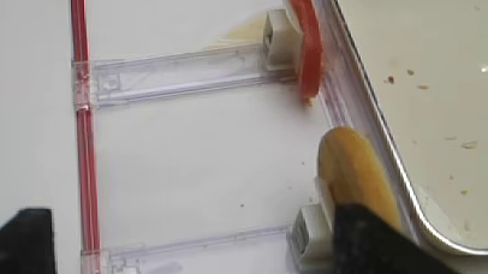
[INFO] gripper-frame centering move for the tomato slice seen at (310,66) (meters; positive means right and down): (+0.075, +0.034)
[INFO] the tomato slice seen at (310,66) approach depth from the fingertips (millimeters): 239
